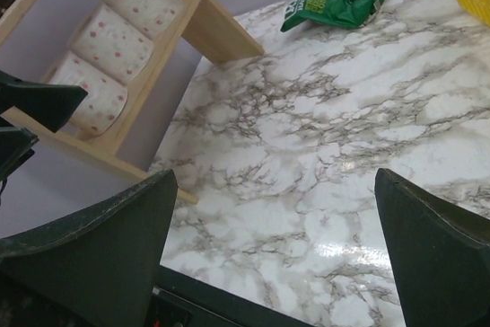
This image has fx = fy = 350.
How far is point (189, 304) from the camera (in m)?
0.61
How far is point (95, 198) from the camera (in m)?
0.84
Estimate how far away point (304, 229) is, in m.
0.55
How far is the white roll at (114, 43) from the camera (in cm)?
65.4
